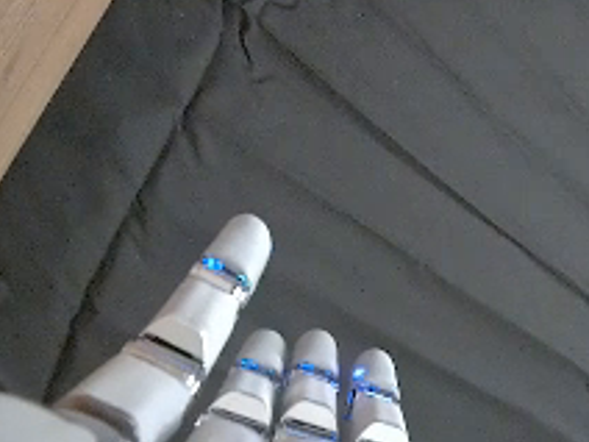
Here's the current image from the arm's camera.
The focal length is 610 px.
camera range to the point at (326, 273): 65.5 centimetres
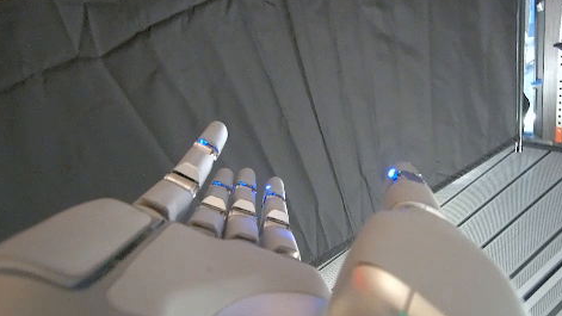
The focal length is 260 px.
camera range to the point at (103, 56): 51.7 centimetres
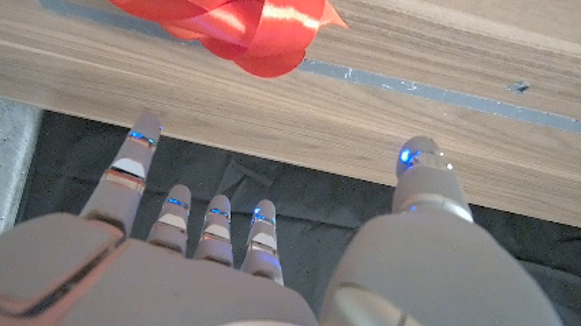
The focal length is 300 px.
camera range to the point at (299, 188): 60.7 centimetres
